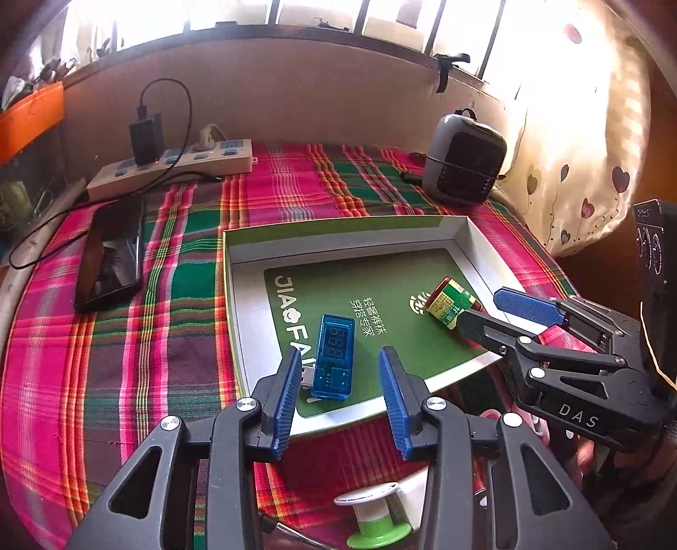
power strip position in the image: (178,167)
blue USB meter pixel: (333,356)
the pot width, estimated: not found
